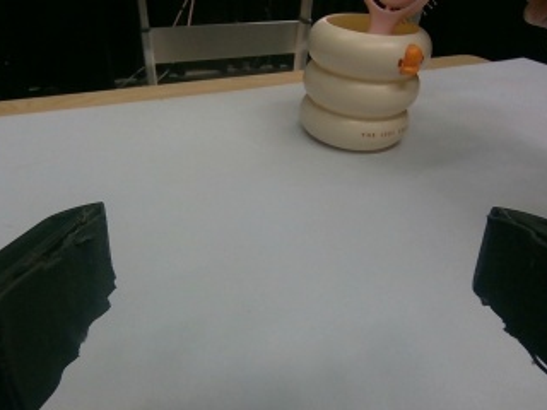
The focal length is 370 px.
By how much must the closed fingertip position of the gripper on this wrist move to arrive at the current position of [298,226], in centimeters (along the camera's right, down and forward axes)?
(1.2, 0.7, 14.1)

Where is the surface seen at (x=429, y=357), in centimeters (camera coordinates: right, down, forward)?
(7.7, 7.5, 18.4)

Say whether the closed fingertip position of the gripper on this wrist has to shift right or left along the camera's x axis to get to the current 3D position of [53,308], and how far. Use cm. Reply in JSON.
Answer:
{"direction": "left", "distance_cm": 4.5}

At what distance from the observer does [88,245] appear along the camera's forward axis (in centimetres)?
7.5

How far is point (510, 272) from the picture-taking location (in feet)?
0.262

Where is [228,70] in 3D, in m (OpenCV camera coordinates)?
(-0.236, -0.696, 1.917)

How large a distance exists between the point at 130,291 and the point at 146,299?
0.037ft

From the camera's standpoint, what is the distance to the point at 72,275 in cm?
7.0

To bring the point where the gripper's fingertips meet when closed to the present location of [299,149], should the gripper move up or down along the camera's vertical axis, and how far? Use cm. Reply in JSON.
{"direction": "up", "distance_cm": 5.8}

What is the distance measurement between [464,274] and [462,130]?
216mm

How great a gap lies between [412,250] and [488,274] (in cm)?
16.3

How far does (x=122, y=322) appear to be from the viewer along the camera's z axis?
7.36 inches

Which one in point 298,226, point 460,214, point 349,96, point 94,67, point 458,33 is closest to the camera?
point 298,226

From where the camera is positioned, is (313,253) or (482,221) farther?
(482,221)

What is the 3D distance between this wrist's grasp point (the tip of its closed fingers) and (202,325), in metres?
0.101

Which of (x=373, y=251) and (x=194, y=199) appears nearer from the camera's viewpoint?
(x=373, y=251)

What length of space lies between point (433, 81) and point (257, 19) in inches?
63.65

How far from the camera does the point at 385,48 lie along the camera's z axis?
0.929 feet

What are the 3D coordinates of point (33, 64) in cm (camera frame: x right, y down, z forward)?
(-105.0, -61.7, 157.0)

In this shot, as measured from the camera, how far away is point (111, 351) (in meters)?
0.174

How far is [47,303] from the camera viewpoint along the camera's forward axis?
0.209 ft

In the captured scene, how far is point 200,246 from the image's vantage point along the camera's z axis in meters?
0.233

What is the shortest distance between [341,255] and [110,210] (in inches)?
6.28

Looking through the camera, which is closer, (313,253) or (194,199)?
(313,253)

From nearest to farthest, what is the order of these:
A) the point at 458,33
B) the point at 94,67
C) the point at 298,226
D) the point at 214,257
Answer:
the point at 214,257 < the point at 298,226 < the point at 458,33 < the point at 94,67

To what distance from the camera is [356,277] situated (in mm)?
222

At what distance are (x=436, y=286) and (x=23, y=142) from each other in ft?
1.136
